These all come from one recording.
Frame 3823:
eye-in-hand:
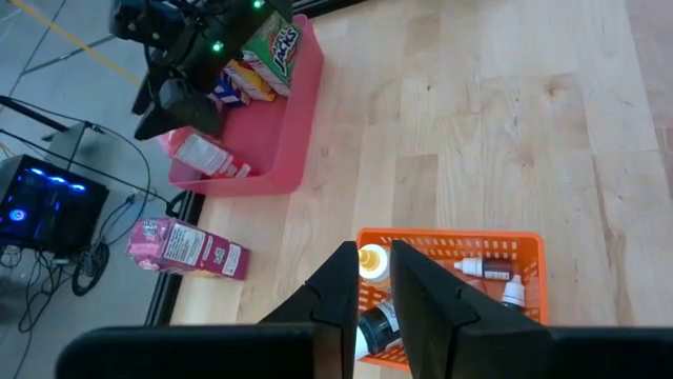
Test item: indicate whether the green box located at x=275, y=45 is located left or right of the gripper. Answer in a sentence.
For alignment with the green box located at x=275, y=45, the direction of travel is left.

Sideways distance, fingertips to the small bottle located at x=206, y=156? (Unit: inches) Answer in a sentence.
The left/right gap between the gripper fingers and the small bottle located at x=206, y=156 measures 6.8 in left.

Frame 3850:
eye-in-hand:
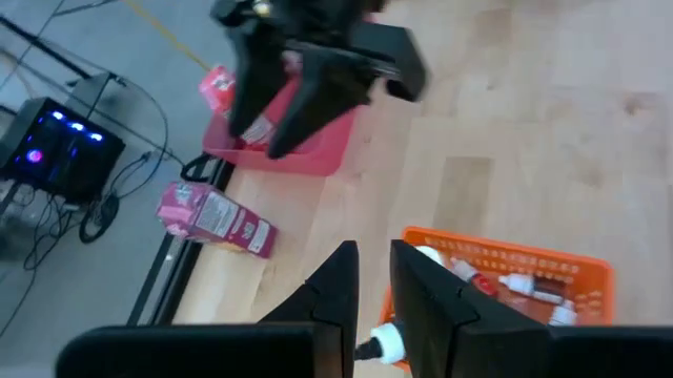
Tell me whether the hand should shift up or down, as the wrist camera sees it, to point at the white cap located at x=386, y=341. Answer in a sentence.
In my own camera frame, to point at the white cap located at x=386, y=341 I have to go down.

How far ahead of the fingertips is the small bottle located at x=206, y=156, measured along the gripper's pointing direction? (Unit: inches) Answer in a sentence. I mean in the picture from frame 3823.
The approach-axis offset between the TCP and the small bottle located at x=206, y=156 is 12.1 in.

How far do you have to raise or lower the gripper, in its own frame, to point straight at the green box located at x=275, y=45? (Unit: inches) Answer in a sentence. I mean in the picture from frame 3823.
To bring the jaws onto the green box located at x=275, y=45 vertically in the wrist view, the gripper should travel 3.4 in up.

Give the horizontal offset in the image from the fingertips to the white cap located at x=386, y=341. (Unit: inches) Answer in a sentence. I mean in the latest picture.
The lateral offset of the white cap located at x=386, y=341 from the gripper fingertips is 1.0 in right.

